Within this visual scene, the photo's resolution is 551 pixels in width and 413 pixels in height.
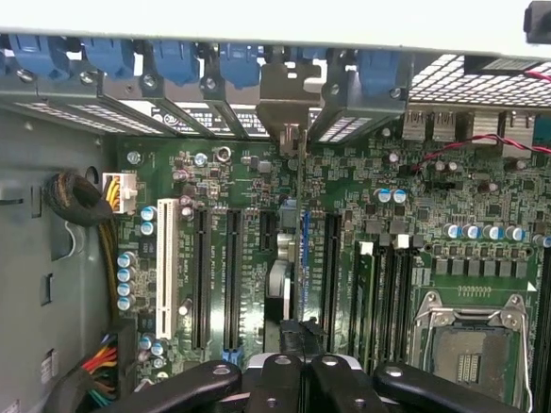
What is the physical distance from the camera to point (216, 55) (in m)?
0.119

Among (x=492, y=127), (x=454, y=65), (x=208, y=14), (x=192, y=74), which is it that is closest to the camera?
(x=208, y=14)

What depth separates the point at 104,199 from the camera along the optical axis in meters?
0.198

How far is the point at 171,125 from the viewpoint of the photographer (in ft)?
0.629

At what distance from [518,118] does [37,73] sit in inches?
8.83

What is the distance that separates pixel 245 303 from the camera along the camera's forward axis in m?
0.238

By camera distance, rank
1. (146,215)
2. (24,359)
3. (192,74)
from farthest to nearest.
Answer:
(146,215) → (24,359) → (192,74)

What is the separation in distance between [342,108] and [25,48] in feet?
0.321

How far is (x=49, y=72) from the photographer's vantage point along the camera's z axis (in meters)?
0.116

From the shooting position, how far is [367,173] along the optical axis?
0.233 metres

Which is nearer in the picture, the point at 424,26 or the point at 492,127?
the point at 424,26

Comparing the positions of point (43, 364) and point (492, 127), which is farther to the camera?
point (492, 127)

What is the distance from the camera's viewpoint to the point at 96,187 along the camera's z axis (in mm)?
225

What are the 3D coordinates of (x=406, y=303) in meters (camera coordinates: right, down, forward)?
(0.084, 0.062, 0.235)

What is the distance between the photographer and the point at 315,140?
0.725 feet

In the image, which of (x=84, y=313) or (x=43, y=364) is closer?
(x=43, y=364)

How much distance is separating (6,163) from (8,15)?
0.088 meters

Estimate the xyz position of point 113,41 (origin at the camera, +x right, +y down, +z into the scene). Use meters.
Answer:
(-0.047, -0.048, 0.109)

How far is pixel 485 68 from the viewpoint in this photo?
0.327 feet

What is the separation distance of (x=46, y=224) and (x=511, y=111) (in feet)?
0.810

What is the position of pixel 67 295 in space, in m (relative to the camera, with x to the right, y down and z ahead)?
(-0.110, 0.047, 0.196)

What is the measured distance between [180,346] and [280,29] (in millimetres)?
212

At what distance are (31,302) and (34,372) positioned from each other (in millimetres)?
34
